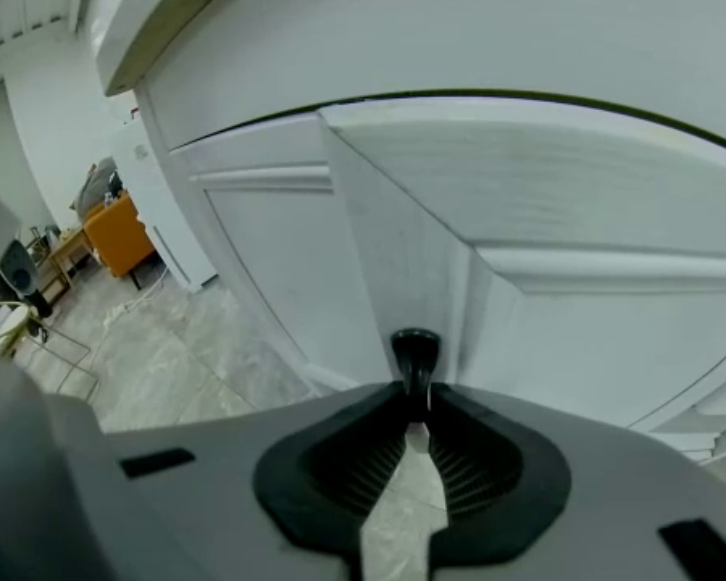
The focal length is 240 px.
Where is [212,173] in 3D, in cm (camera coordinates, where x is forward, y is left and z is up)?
(20.8, 14.7, 10.5)

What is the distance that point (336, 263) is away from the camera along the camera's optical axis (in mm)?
205

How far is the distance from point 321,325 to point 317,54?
273 mm

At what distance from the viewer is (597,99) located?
1.87 inches

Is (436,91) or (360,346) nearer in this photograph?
(436,91)

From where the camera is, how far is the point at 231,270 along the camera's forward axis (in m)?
0.34

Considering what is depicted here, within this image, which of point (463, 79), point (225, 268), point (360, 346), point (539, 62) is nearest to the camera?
point (539, 62)

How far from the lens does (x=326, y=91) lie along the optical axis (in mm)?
104

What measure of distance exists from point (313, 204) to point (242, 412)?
0.77m

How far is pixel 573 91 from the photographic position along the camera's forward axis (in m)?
0.05

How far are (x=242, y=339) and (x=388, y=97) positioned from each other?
98.6 cm

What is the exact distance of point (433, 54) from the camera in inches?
2.70

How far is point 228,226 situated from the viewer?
264 mm

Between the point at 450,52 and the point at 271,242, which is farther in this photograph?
the point at 271,242

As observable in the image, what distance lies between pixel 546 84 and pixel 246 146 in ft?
0.62

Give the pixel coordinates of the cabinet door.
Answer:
(634,321)

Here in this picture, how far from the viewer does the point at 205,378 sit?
2.705ft

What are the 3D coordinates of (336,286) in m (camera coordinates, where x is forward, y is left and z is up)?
(0.231, 0.025, 0.004)
